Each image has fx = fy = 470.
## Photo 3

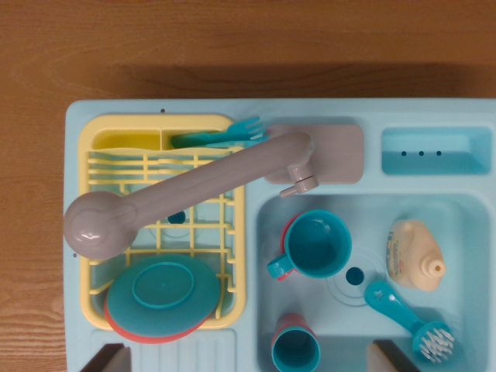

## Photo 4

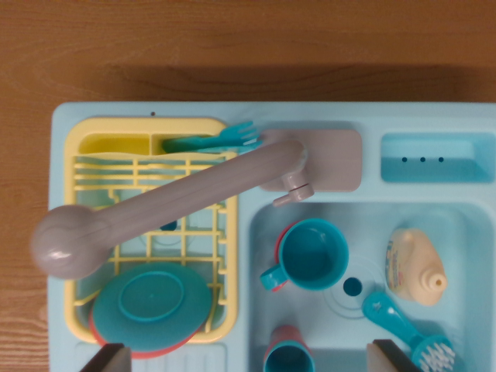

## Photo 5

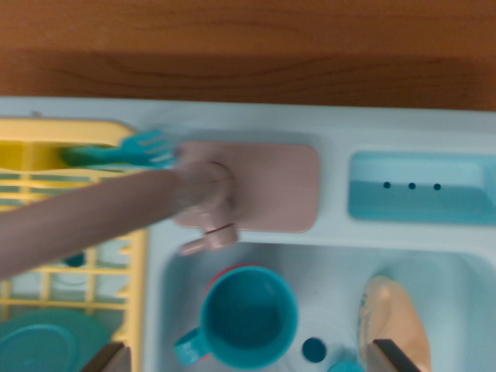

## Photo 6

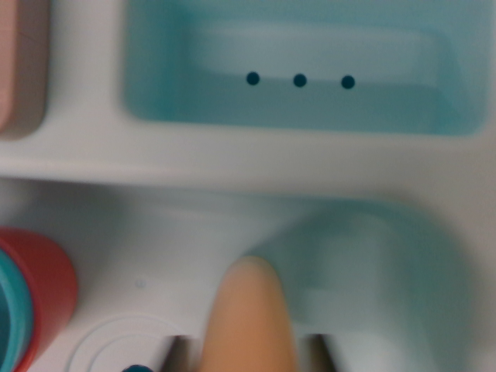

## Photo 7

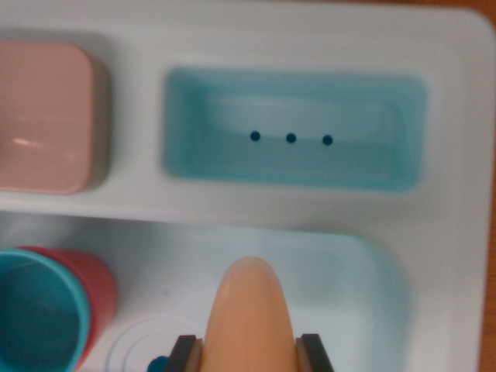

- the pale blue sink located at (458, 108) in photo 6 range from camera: 14 cm
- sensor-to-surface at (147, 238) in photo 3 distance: 47 cm
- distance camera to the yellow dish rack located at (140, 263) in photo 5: 28 cm
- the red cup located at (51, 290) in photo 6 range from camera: 16 cm
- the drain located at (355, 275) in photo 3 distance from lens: 47 cm
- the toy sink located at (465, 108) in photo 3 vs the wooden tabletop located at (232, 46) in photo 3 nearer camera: the toy sink
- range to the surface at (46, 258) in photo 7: 18 cm
